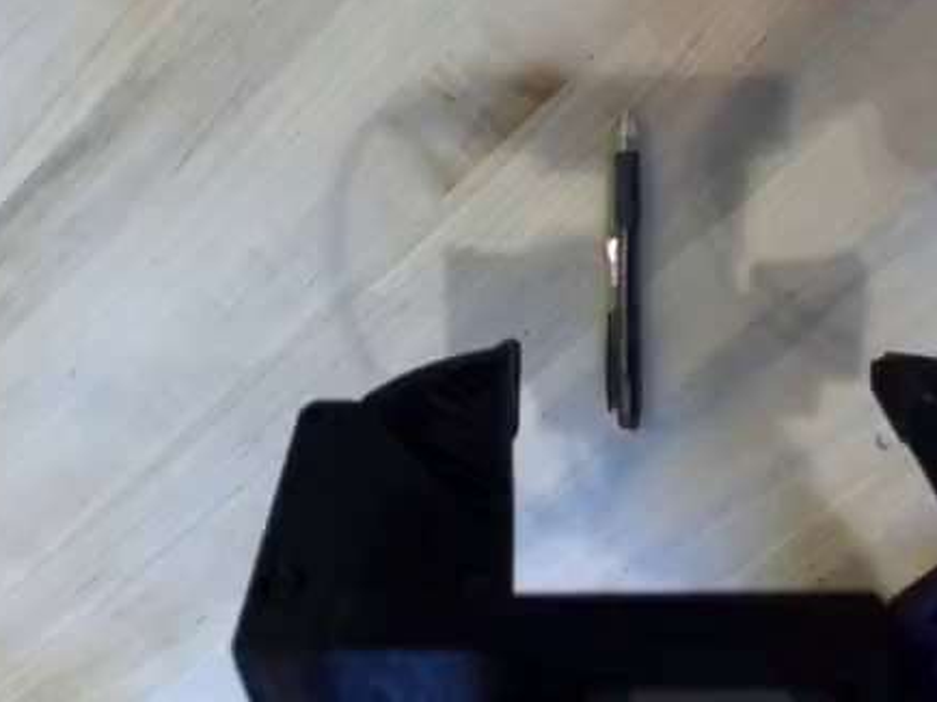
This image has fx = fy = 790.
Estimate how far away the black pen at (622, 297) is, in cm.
36.1
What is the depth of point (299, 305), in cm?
37.6
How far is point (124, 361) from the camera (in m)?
0.386
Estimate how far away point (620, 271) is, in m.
0.360
